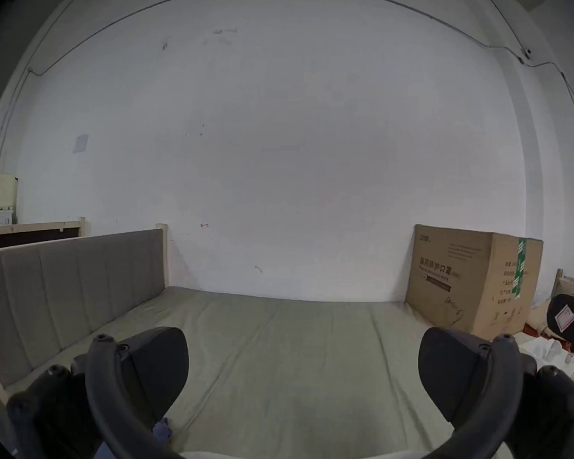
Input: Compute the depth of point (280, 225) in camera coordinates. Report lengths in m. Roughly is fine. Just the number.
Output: 1.14
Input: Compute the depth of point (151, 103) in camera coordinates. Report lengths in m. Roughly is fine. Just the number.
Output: 1.10
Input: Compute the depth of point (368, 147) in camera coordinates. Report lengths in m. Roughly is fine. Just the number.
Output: 1.10
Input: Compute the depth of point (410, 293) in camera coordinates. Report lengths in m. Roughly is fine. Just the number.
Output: 1.09
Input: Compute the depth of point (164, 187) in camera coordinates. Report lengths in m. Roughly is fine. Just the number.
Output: 1.14
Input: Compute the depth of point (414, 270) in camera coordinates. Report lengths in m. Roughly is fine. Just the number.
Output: 1.09
